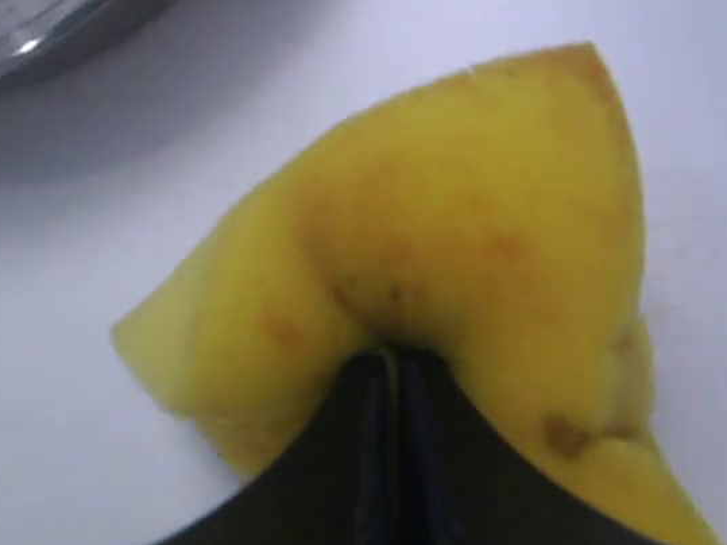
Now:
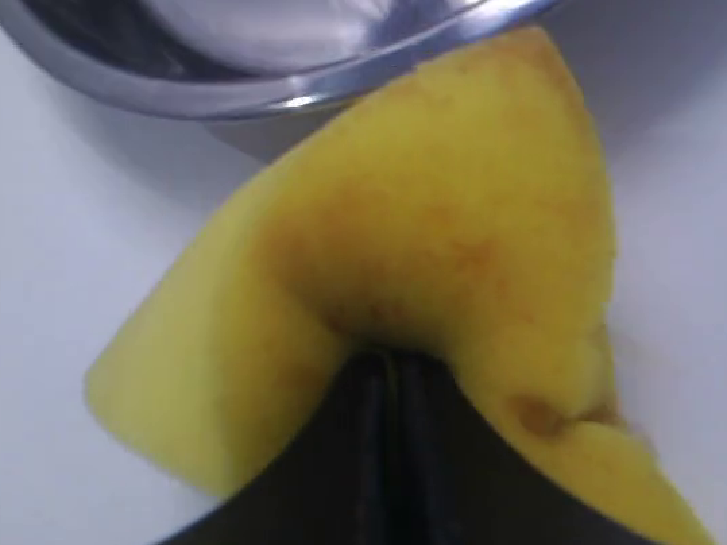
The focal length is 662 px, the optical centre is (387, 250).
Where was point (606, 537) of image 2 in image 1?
on the gripper
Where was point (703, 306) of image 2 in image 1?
[117, 203]
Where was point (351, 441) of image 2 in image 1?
on the gripper
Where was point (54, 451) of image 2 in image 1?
out of view
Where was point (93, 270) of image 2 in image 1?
out of view
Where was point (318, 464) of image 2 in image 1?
on the gripper
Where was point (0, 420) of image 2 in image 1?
out of view
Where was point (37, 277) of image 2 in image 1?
out of view
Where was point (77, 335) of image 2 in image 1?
out of view
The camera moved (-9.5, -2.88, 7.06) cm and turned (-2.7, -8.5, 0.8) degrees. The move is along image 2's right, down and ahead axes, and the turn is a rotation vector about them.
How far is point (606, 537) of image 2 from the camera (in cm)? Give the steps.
Match in image 1: it moves with the camera, so can't triangulate
Depth ≈ 6.1 cm
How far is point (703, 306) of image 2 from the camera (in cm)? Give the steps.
Match in image 1: (117, 203)
Lens distortion: small
Without the rotation = (117, 203) rotated by (2.7, 8.5, -0.8) degrees = (224, 177)
Disparity in x = 224 - 703 = -479 px
Pixels from centre = 224 - 387 = -163 px
Depth = (focal length · move right - pixels from centre · move ahead) / disparity = (662 · (-9.5) - (-163) · 7.06) / (-479) = (-6289 - (-1150.78)) / (-479) = -5138.22 / (-479) = 10.7 cm
